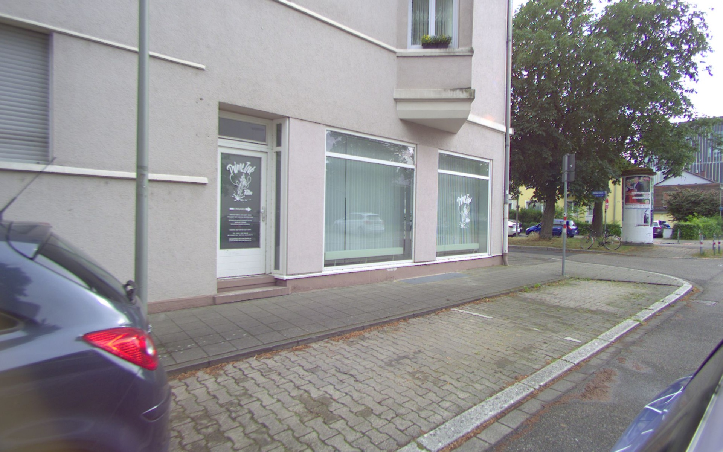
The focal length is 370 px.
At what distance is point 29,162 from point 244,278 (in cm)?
311

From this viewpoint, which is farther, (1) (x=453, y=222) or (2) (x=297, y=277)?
(1) (x=453, y=222)

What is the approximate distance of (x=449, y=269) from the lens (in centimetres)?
938

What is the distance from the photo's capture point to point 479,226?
1098cm

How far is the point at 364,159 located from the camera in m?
7.56

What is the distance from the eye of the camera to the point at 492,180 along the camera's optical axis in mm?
10696

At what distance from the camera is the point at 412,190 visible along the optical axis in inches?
348

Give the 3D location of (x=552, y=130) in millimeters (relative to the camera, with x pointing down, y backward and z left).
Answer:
(-4133, -17592, -9207)

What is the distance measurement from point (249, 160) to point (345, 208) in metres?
2.25

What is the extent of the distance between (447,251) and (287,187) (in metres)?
5.20

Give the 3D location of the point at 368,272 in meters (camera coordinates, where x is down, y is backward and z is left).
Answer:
(1.00, -7.66, -0.25)

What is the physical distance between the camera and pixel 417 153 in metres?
8.56

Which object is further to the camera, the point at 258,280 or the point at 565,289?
the point at 565,289

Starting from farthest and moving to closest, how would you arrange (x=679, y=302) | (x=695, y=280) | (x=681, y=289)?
(x=695, y=280) > (x=681, y=289) > (x=679, y=302)

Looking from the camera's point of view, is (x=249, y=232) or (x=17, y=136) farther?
(x=249, y=232)

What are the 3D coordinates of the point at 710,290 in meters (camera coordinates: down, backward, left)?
(1.45, -8.15, -7.71)

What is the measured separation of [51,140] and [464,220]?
893cm

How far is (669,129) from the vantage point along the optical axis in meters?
19.8

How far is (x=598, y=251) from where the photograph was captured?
709 inches

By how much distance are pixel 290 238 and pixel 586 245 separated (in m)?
17.8

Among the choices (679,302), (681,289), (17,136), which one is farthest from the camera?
(681,289)

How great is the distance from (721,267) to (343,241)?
12503mm

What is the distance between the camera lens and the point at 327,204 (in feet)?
24.3
